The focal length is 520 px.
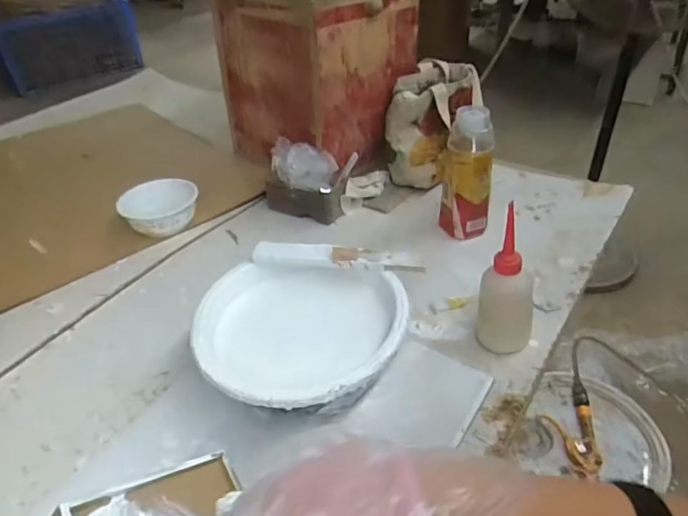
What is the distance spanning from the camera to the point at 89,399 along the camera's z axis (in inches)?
22.99

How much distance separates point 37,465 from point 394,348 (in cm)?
36.9

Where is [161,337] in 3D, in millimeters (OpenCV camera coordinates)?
(-220, 96, 640)

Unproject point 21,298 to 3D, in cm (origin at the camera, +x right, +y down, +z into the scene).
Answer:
(-42.6, 5.4, 70.8)

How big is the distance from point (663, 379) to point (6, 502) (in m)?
1.382

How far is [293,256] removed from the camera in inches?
23.71

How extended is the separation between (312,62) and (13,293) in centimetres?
52.3

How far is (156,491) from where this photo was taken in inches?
13.33

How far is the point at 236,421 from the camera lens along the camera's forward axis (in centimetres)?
53.3

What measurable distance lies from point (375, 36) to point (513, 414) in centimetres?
61.2

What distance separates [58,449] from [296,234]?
1.390ft

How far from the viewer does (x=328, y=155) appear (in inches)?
32.43

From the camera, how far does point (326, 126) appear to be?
32.57 inches

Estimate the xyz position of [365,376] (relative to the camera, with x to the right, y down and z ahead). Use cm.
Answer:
(2.0, 10.8, 47.2)

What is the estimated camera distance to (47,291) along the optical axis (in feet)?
2.364

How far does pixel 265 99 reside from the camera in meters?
0.893

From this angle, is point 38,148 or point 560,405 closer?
point 560,405

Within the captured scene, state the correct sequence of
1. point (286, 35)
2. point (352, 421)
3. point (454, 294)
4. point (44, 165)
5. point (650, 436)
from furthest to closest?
point (44, 165) > point (650, 436) > point (286, 35) > point (454, 294) > point (352, 421)

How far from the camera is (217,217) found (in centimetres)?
85.8

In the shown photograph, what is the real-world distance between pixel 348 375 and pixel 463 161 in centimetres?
37.2

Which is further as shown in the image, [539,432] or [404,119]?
[539,432]

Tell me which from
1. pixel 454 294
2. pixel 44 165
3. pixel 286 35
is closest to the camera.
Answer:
pixel 454 294

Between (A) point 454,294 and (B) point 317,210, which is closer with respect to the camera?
(A) point 454,294
